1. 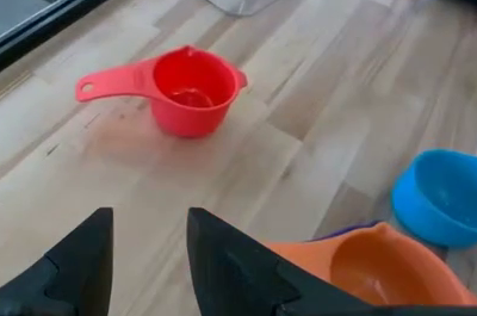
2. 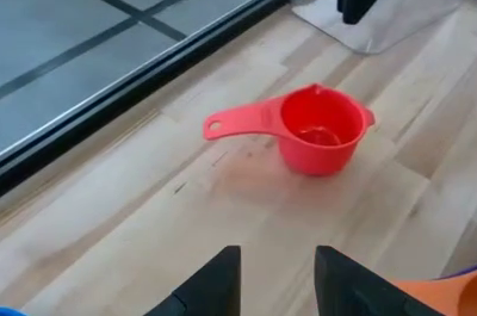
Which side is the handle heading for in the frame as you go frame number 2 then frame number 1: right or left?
left
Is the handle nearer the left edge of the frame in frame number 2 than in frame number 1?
no
